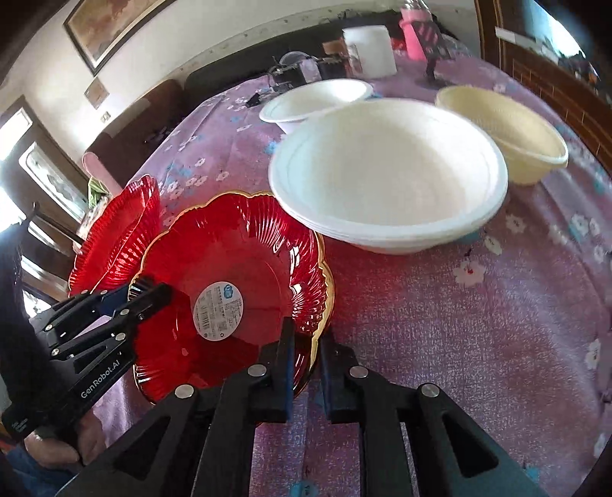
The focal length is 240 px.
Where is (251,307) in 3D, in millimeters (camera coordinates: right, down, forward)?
(-35, 30, 159)

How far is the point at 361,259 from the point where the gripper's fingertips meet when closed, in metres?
0.062

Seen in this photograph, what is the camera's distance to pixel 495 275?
11.7 centimetres

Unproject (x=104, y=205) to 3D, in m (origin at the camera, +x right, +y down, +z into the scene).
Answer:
(-1.877, -0.557, 1.594)

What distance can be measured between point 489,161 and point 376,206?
91mm

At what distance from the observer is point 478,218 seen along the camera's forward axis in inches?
3.25

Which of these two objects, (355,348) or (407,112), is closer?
(355,348)

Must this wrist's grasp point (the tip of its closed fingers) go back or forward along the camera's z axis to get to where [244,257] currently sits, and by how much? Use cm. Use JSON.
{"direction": "forward", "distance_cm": 4.7}

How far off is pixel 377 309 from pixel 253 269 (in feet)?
0.302

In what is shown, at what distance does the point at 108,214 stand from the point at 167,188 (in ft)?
0.377

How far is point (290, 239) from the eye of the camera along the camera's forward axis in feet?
0.509

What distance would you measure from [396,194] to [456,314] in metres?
0.099

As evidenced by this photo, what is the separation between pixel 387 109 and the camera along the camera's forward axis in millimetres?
165

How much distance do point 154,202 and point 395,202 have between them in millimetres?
254

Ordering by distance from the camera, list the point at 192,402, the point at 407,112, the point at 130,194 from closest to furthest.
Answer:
the point at 192,402 < the point at 407,112 < the point at 130,194

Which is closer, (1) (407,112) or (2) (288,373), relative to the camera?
(2) (288,373)

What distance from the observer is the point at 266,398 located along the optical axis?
0.225 ft

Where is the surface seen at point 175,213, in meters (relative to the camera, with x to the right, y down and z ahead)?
(-0.163, -0.064, 0.266)

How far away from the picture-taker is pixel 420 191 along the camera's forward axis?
159 mm

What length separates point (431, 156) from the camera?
158mm

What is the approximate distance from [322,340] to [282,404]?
4.0cm

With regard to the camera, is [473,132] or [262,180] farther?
[262,180]

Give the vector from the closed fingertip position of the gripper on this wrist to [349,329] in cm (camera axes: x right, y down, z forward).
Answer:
(2.7, 0.3, 0.6)

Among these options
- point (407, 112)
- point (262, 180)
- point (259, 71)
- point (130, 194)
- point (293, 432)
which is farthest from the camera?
point (259, 71)

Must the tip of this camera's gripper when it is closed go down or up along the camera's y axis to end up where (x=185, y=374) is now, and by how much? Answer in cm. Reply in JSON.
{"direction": "down", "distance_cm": 4.3}

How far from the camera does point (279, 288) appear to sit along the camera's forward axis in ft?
0.521

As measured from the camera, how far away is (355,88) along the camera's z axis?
0.724ft
